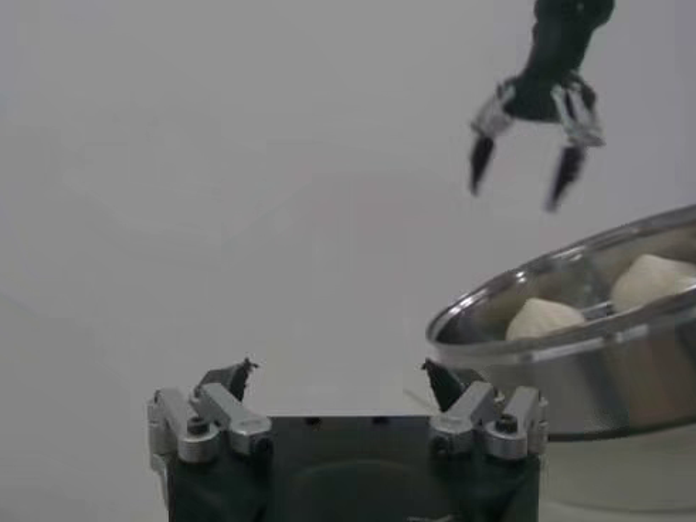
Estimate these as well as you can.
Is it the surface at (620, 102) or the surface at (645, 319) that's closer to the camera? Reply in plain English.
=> The surface at (645, 319), I think.
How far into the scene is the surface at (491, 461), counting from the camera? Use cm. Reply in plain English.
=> I'd estimate 14.8 cm.
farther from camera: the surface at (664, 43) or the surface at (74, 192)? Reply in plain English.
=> The surface at (664, 43) is the more distant one.
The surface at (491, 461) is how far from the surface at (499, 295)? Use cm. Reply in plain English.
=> roughly 39.4 cm
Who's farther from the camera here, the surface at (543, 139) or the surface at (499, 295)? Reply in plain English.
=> The surface at (543, 139) lies farther out.
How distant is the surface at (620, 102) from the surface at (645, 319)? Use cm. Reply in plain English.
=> 62.4 cm
